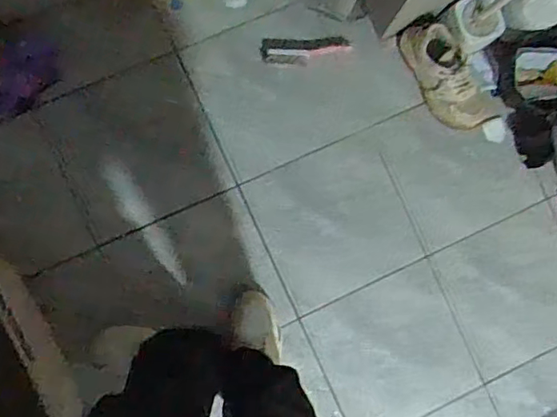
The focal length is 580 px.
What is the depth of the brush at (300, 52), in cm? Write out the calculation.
Edges: (259, 51), (350, 48)
True size parallel to the image plane ≈ 18.7 cm
Size in the image = √((350 − 259)² + (51 − 48)²) = 91 px
Depth = focal length × true size / size in the image = 580 × 18.7 / 91 = 119.2 cm
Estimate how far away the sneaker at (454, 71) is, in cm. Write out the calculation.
Edges: (407, 28), (481, 124)
True size parallel to the image plane ≈ 24.9 cm
Size in the image = √((481 − 407)² + (124 − 28)²) = 121 px
Depth = focal length × true size / size in the image = 580 × 24.9 / 121 = 119.4 cm
